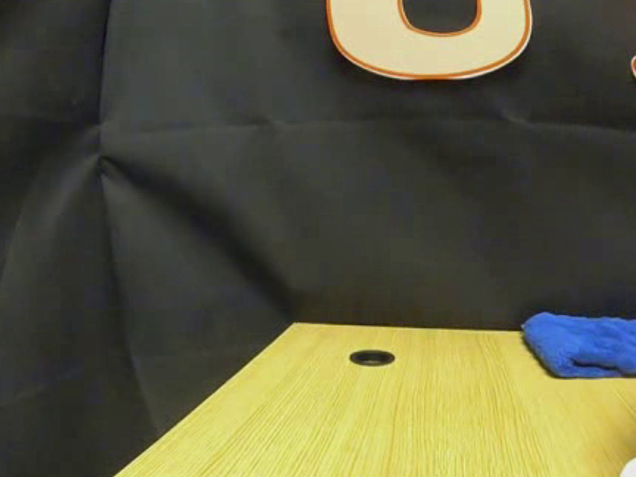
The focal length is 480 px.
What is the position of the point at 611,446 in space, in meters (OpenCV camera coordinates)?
(0.254, 0.186, 0.305)

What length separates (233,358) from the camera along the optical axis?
0.713 metres

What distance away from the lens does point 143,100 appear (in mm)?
670

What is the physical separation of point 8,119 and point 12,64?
0.299 ft

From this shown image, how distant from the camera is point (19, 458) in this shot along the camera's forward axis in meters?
0.471

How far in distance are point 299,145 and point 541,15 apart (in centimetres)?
41.9

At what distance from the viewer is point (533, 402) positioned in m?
0.416

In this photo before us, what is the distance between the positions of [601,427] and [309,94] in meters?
0.592

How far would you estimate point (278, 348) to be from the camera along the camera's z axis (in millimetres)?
627

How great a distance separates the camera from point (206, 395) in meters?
0.724

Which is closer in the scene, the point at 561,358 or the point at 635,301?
the point at 561,358

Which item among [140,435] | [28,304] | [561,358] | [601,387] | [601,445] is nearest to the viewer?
[601,445]

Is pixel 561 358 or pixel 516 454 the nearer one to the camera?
pixel 516 454

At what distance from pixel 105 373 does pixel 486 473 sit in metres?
0.591

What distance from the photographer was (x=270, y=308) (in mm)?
703

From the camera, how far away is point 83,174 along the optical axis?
2.078ft

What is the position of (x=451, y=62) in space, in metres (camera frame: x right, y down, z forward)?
(0.185, -0.285, 0.603)

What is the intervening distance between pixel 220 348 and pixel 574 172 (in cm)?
61.0

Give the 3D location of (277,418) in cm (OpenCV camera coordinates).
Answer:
(-3.7, 18.9, 40.6)

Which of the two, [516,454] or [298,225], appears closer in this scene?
[516,454]

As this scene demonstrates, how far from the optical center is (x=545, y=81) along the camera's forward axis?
56.7 cm

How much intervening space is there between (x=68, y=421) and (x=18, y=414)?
9.8cm

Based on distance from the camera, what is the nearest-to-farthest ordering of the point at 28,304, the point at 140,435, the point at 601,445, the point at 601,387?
1. the point at 601,445
2. the point at 601,387
3. the point at 28,304
4. the point at 140,435
